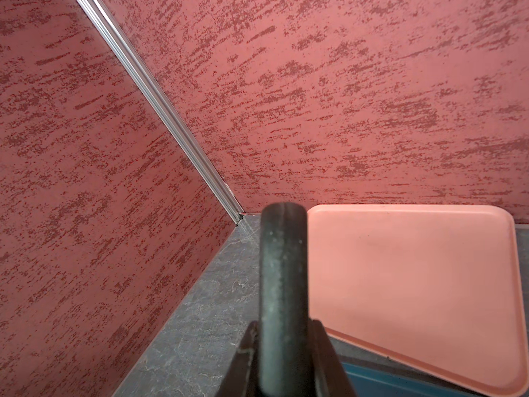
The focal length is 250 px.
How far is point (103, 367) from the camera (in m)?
0.542
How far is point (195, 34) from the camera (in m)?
0.467
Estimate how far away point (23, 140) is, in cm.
45.0
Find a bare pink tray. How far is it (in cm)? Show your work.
Location: (416, 293)
Edges: (419, 205), (419, 369)
Span in pixels = 369 − 205 = 164 px
True span ≈ 26.5 cm
Depth = focal length × true span / span in pixels = 250 × 26.5 / 164 = 40.4 cm
